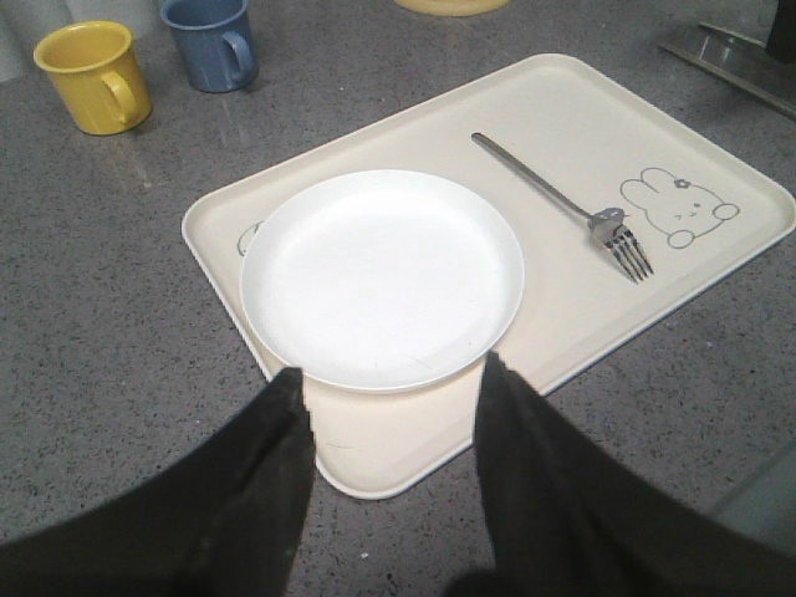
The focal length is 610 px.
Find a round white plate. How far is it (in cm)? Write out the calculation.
Pixel: (382, 279)
Edges: (241, 281), (522, 281)
Span in the image = 522 - 241 = 281 px
Physical span ≈ 18.0 cm
Depth = focal length × physical span / span in the image = 610 × 18.0 / 281 = 39.1 cm
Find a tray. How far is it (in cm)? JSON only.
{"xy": [705, 212], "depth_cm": 44.0}
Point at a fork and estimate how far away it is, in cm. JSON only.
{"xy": [606, 226], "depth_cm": 41.5}
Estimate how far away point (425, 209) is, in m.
0.446
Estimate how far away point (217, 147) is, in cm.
51.6
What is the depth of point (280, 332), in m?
0.379
